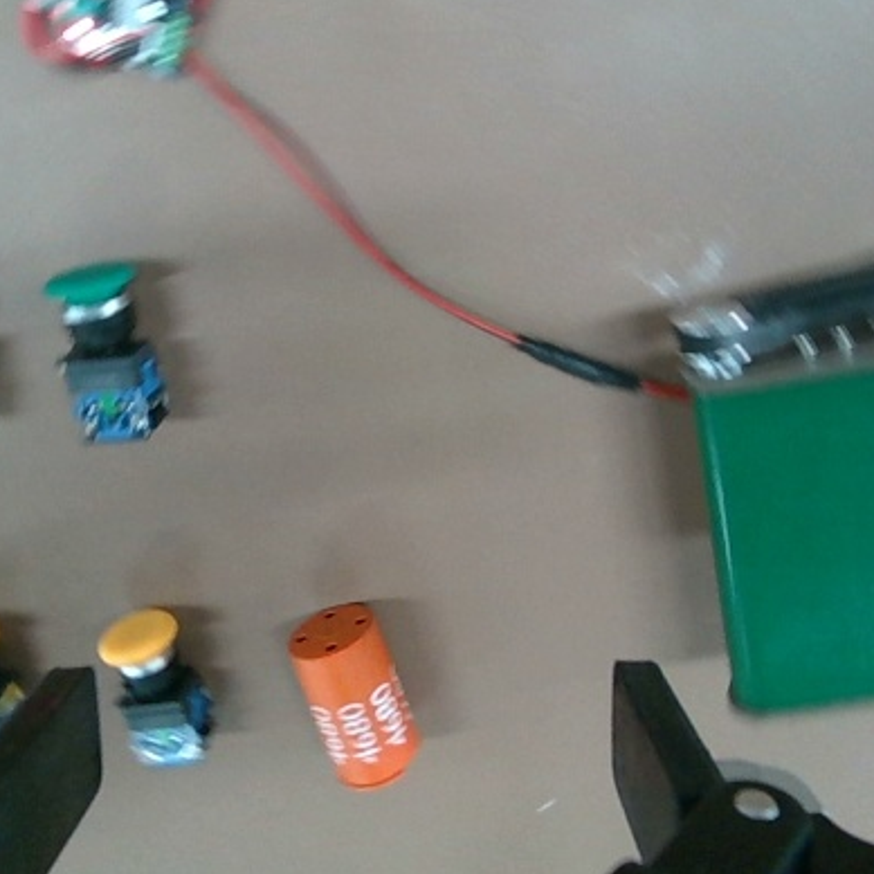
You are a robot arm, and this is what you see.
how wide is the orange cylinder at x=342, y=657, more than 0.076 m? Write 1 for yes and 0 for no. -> 0
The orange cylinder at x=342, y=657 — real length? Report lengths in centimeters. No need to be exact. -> about 9 cm
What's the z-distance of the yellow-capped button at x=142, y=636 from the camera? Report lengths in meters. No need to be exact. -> about 0.44 m
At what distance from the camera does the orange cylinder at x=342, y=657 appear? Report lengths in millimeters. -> about 412 mm
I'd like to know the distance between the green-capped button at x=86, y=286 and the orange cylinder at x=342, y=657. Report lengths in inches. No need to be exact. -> about 8 in
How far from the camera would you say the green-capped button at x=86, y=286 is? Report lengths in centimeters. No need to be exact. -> about 37 cm
